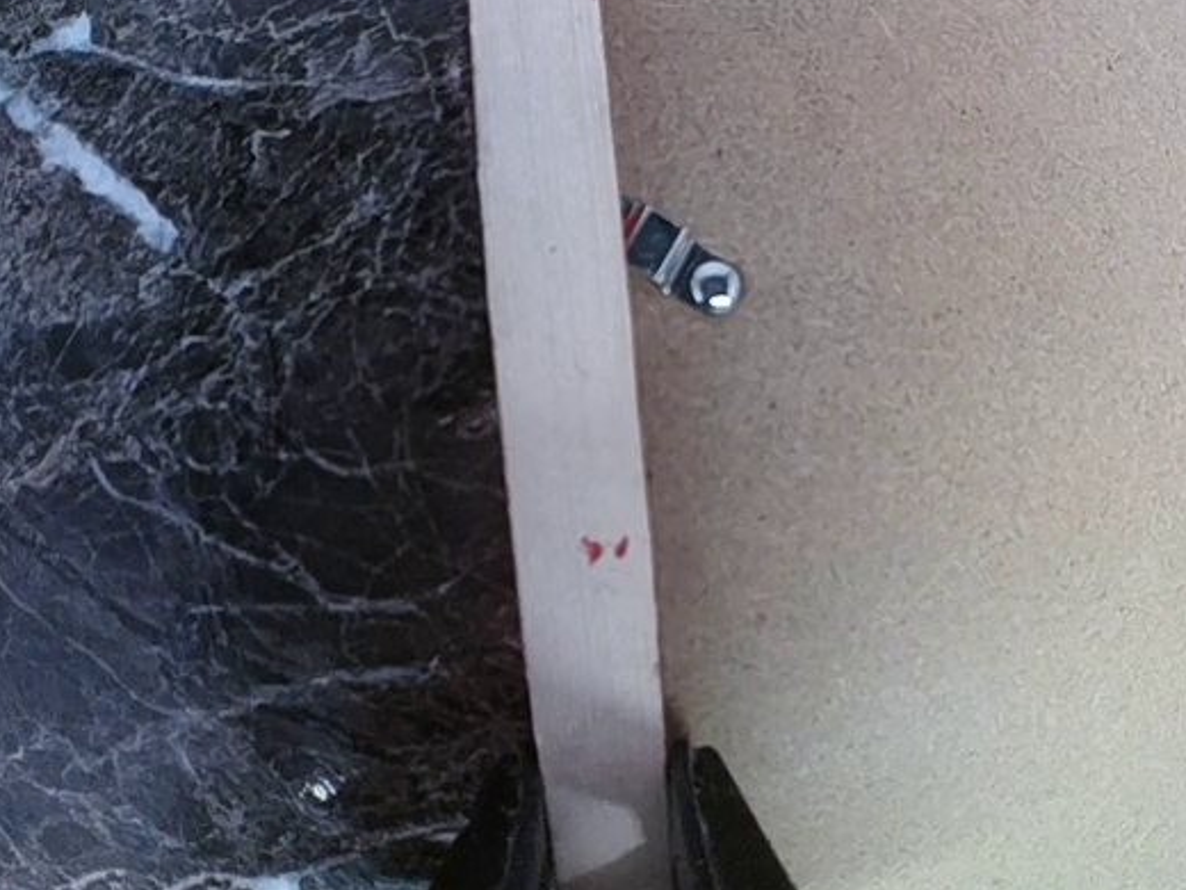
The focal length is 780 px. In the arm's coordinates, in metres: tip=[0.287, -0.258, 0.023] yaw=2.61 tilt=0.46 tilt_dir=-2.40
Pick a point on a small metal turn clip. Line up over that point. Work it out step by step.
Small metal turn clip: pixel (664, 249)
Spot straight below the gripper: (609, 783)
Error right in the image ≈ 0.008 m
Error up in the image ≈ 0.069 m
Image right, in the arm's axes = (cos(yaw), sin(yaw)) = (cos(2.61), sin(2.61)) = (-0.862, 0.507)
Image up, in the arm's axes = (-sin(yaw), cos(yaw)) = (-0.507, -0.862)
Move = error right × image right + error up × image up = 0.008 × (-0.862, 0.507) + 0.069 × (-0.507, -0.862) = (-0.042, -0.055) m
New position = tip + move = (0.287, -0.258) + (-0.042, -0.055) = (0.245, -0.313) m
Distance to move = √((-0.042)² + (-0.055)²) = 0.069 m
Already lined up (within 0.02 m)? 0.069 ≥ 0.02, so no
